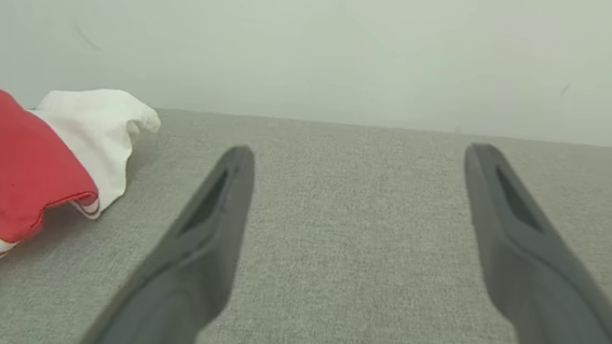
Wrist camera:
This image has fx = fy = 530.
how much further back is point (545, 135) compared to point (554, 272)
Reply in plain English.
Approximately 56.9 cm.

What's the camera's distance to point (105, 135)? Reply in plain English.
The depth is 36.2 cm.

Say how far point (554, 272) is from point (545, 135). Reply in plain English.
Roughly 63.3 cm.

